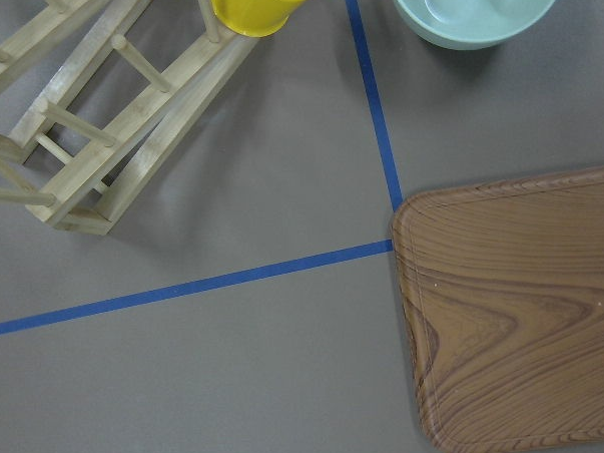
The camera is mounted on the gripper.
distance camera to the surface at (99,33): 16in
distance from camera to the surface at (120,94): 17in
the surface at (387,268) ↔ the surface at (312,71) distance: 7in
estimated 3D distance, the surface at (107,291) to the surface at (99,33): 9in
